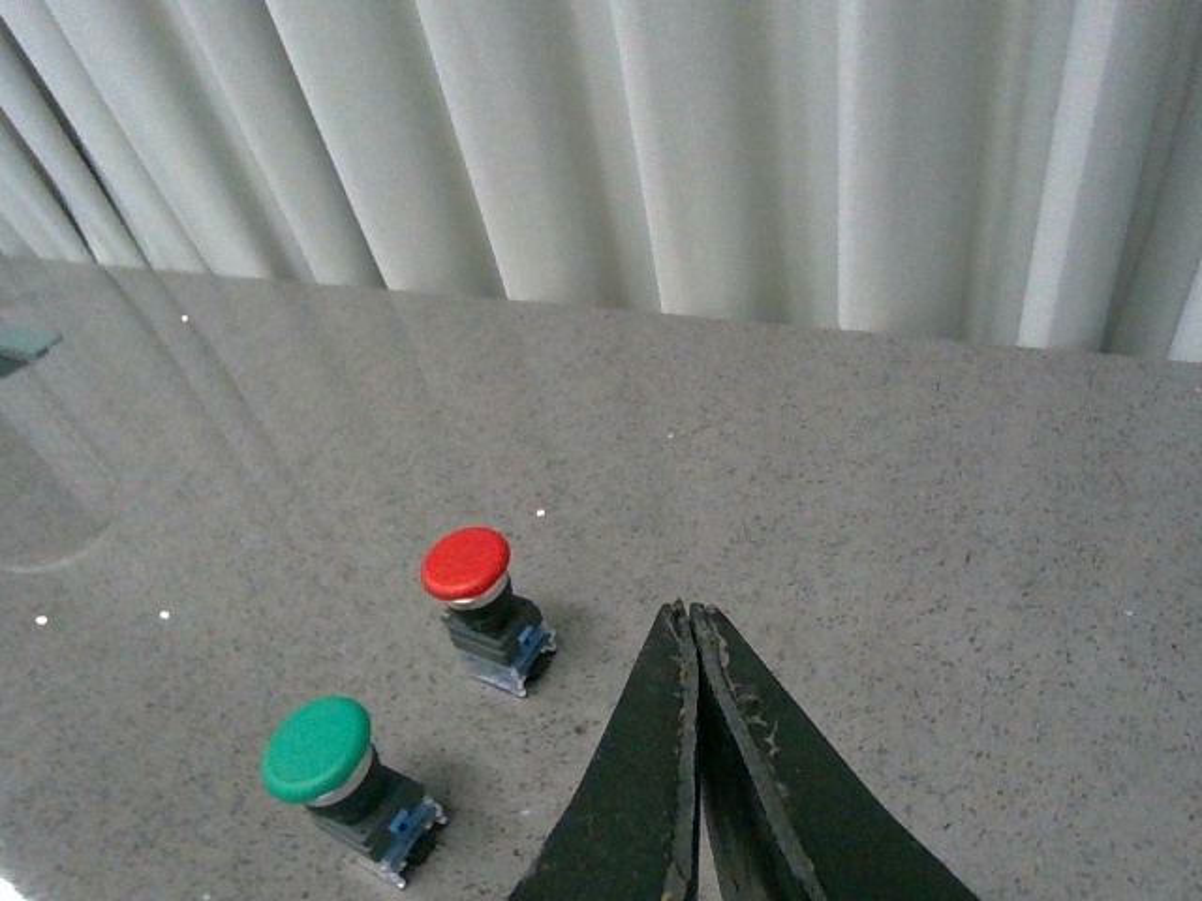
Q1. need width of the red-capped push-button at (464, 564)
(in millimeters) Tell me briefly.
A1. Approximately 37 mm.

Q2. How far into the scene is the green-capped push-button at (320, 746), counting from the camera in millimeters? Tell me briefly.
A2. It's roughly 252 mm from the lens.

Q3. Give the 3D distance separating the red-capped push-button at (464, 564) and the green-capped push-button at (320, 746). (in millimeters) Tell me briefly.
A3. The distance is about 85 mm.

